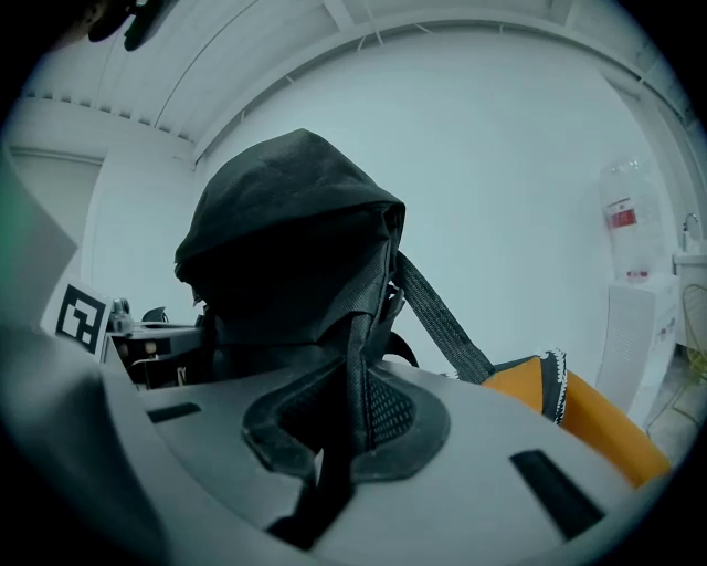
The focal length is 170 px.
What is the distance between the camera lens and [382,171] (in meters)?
0.616

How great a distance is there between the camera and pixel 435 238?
56.3 cm

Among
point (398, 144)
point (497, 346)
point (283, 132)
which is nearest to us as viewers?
point (497, 346)

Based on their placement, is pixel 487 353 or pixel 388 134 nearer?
pixel 487 353

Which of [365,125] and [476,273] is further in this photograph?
[365,125]

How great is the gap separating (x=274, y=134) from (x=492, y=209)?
1312 millimetres

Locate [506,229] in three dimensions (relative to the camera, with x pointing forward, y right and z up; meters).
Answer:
(0.464, 0.551, 0.180)

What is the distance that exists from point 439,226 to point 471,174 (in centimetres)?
25.2

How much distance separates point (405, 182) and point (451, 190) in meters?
0.176

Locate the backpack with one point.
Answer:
[288,232]

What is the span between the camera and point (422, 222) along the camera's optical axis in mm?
576

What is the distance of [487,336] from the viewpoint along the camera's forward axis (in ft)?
1.658

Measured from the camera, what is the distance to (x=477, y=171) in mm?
482

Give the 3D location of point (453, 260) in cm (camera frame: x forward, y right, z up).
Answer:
(54.5, 35.8, 6.7)

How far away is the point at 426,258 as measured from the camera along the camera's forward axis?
57.9 centimetres

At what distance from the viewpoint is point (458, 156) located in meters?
0.501

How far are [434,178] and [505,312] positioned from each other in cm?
56.6

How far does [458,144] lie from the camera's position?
49.3cm
